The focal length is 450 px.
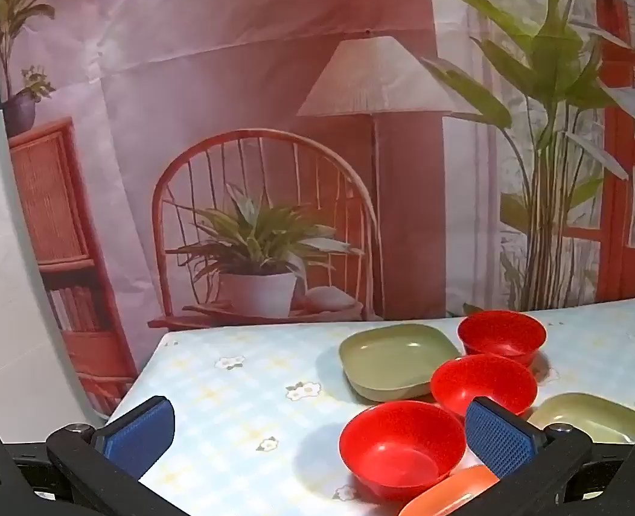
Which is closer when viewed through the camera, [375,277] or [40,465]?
[40,465]

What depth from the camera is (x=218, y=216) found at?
777 millimetres

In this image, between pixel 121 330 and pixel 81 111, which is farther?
pixel 121 330

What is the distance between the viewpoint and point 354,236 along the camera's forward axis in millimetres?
753

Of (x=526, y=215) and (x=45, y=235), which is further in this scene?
(x=45, y=235)

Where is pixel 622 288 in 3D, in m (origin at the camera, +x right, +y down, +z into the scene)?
(0.561, 0.046, 0.688)

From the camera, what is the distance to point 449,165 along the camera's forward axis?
2.243 ft

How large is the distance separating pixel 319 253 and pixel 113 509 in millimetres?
717

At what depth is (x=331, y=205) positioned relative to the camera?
2.427 feet

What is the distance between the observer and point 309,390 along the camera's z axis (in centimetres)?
55.6

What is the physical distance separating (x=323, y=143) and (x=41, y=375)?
0.953 metres

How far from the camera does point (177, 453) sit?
462 mm

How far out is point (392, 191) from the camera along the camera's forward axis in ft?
2.348

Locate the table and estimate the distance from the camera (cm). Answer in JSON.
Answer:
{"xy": [229, 399], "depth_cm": 55.4}

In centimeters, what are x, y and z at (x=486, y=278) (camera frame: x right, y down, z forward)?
(29.4, 3.3, 74.3)

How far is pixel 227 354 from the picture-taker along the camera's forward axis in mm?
664

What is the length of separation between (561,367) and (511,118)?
38.4 cm

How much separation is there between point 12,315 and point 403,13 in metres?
1.097
